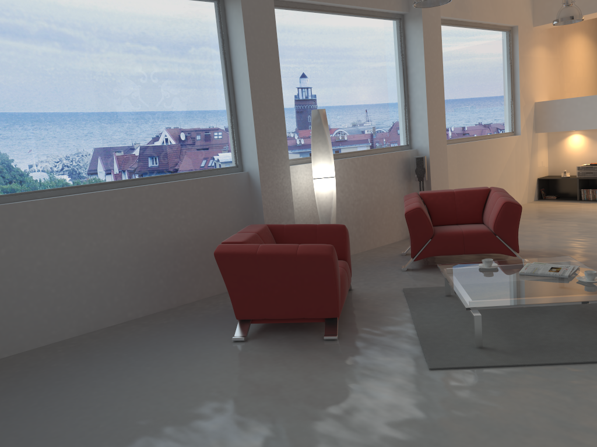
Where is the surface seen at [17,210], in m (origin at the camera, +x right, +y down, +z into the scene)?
(-2.22, -0.10, 4.09)

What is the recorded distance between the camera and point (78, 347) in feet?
13.6

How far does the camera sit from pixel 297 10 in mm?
5841

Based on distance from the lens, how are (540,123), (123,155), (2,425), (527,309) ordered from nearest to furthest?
(2,425), (527,309), (123,155), (540,123)

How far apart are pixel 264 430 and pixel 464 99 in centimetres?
666

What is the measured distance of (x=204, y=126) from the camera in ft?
17.1

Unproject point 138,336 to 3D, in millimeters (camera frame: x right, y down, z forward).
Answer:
(-1325, 939, 4280)

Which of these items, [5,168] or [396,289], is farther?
[396,289]

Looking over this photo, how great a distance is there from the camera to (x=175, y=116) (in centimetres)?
501

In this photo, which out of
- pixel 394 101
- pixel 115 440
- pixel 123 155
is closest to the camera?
pixel 115 440

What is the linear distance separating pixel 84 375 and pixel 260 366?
125 cm

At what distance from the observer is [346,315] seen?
4309mm

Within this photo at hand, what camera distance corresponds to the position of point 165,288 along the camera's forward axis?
194 inches

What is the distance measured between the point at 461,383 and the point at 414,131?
4701 millimetres

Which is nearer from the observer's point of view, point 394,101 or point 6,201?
point 6,201

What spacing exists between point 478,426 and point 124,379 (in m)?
2.27

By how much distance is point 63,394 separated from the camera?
3.34 metres

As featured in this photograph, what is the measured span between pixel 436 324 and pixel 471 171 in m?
4.66

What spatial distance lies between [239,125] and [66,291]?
233cm

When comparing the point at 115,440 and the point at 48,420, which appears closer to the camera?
the point at 115,440

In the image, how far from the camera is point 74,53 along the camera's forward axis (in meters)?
4.40

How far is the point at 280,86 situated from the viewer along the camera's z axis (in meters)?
5.37

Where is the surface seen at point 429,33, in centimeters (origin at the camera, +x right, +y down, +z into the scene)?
(174, -251, 682)
